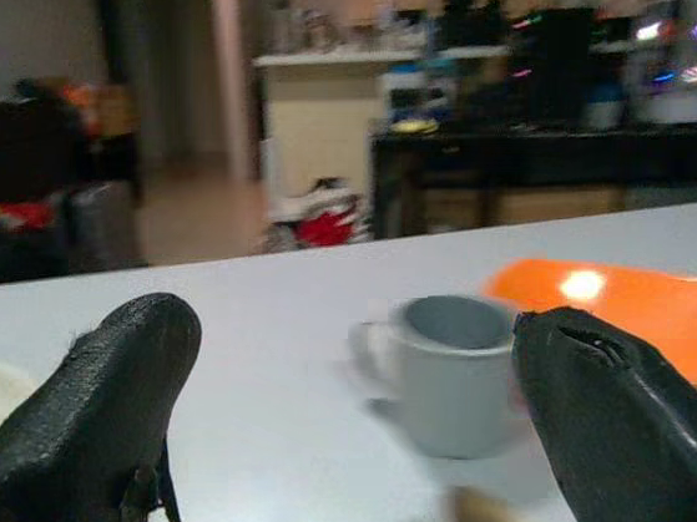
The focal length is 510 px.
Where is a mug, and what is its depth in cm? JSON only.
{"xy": [451, 373], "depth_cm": 29.1}
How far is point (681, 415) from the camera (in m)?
0.06
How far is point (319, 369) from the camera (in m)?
0.42
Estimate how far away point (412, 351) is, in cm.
29.3
